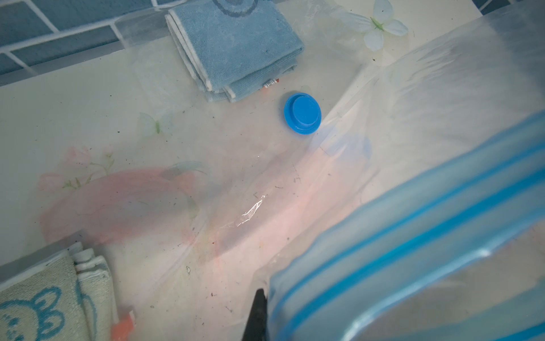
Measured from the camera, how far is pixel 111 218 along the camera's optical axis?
0.208m

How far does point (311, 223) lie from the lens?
0.759 feet

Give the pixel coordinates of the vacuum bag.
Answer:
[413,224]

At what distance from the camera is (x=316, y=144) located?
25.4 centimetres

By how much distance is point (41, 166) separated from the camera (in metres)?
0.211

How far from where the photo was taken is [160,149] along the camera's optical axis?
22.9 centimetres

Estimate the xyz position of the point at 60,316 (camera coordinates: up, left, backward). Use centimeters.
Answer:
(-11.2, 18.4, -16.9)

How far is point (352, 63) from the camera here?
0.947ft

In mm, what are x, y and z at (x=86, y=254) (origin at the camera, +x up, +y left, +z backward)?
(-67, 180, -190)

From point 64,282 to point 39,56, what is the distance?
25.6 centimetres

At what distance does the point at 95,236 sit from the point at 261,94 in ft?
0.811

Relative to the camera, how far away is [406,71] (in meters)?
0.298

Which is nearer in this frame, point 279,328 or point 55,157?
point 279,328

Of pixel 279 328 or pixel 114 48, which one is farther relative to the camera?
pixel 114 48

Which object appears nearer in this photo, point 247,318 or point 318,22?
point 247,318

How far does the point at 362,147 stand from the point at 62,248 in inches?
14.40

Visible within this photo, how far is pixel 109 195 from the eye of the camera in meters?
0.212

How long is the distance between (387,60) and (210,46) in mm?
267
